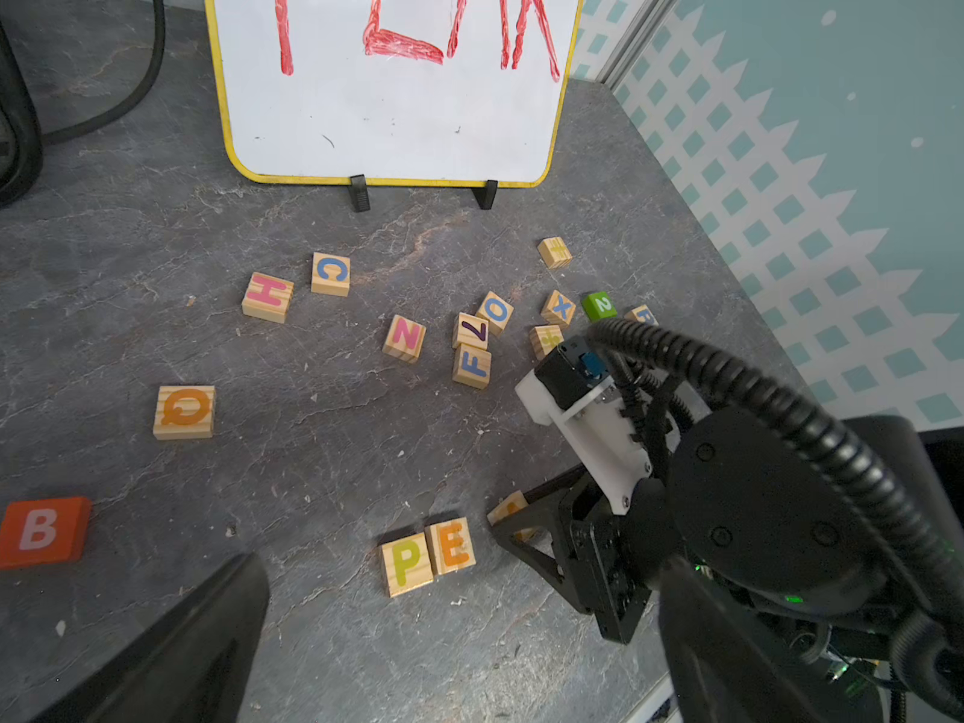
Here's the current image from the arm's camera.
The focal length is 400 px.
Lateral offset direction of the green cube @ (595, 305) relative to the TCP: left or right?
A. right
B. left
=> A
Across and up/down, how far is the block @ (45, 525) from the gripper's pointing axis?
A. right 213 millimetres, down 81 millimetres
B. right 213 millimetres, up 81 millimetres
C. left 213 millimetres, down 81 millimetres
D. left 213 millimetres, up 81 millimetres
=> C
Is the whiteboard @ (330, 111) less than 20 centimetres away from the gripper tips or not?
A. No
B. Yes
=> A
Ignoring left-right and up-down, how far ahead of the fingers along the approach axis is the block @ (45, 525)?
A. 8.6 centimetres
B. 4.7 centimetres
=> A
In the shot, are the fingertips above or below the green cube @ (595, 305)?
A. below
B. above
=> A
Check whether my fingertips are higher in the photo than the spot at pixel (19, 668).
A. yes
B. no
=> A
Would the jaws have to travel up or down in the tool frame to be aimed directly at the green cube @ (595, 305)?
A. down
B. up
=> A
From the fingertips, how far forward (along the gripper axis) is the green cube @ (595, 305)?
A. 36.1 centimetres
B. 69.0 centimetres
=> A
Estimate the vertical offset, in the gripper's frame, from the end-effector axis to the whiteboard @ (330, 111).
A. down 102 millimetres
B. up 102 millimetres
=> B
